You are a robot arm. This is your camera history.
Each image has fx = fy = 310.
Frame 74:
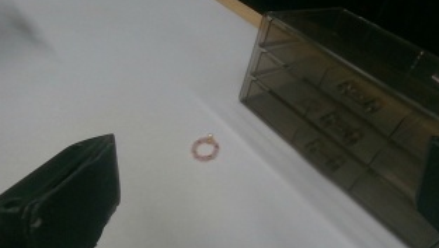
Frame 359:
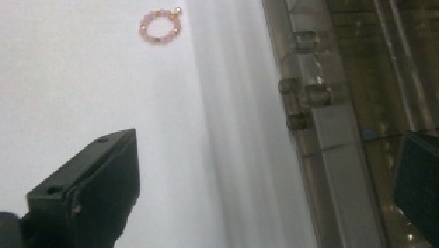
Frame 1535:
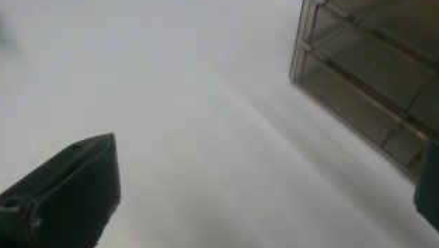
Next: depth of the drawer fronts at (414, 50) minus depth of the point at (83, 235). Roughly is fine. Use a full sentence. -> The drawer fronts at (414, 50) sit deeper in the scene than the point at (83, 235), by 7 centimeters.
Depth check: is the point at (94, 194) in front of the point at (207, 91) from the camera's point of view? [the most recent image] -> yes
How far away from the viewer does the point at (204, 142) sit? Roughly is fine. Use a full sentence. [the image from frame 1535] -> The scene depth at the point at (204, 142) is 20 centimeters.
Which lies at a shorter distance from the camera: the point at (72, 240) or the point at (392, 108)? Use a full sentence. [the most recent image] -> Comparing the point at (72, 240) and the point at (392, 108), the smaller distance from the camera belongs to the point at (72, 240).
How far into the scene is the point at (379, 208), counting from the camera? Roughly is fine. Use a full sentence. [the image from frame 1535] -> The scene depth at the point at (379, 208) is 17 centimeters.
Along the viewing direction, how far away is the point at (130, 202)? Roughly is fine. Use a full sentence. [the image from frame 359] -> The estimated depth of the point at (130, 202) from the camera is 9 centimeters.
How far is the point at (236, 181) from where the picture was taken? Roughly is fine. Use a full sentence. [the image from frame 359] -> Judging by eye, the point at (236, 181) is 21 centimeters from the camera.
